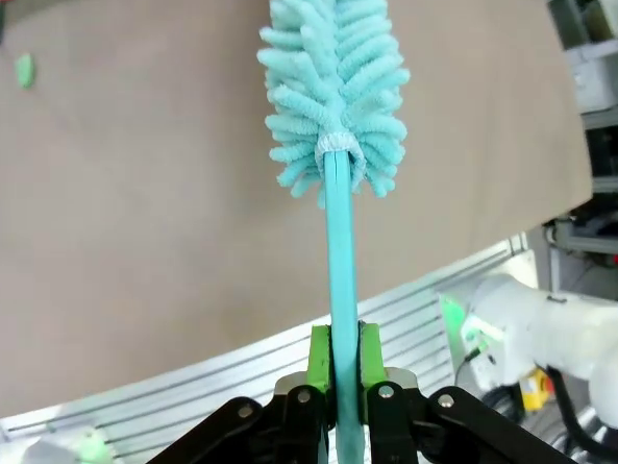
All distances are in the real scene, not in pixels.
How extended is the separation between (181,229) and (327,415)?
0.28m

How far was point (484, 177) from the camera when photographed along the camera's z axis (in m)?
0.45

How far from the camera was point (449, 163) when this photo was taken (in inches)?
17.06

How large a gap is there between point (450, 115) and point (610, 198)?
180.2 cm

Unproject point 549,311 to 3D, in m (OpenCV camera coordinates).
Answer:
(0.362, 0.118, 0.481)

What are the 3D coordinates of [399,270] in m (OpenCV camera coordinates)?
(0.103, 0.044, 0.422)

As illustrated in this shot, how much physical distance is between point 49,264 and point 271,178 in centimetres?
24.3

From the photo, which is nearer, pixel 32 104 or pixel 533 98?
pixel 32 104

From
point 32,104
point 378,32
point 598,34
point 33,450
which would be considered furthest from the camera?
point 598,34

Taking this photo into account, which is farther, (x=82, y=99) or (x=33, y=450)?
(x=33, y=450)

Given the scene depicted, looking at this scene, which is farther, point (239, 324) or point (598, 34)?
point (598, 34)

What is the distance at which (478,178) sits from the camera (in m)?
0.45

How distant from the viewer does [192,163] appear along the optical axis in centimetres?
35.0

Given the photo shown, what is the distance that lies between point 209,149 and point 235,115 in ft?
0.14

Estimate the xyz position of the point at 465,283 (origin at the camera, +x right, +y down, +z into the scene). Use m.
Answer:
(0.272, 0.089, 0.618)

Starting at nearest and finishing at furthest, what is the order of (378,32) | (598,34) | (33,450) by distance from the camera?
1. (378,32)
2. (33,450)
3. (598,34)

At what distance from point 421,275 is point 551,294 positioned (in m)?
0.26

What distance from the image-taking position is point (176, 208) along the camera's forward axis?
0.35m

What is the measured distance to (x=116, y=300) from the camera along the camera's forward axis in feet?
1.10

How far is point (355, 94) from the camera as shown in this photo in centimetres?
14.0

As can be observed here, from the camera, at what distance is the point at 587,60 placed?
1.19 metres

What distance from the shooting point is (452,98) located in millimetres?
431

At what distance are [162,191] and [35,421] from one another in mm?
436
